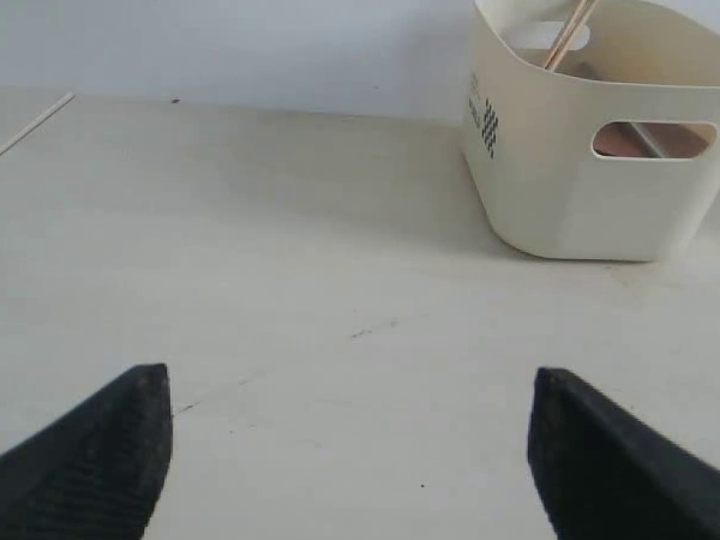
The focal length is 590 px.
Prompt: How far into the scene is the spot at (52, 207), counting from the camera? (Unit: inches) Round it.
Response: 19

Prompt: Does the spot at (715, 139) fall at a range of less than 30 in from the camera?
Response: yes

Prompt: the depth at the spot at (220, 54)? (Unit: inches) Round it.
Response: 25

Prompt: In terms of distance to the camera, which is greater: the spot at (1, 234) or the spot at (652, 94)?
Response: spot at (1, 234)

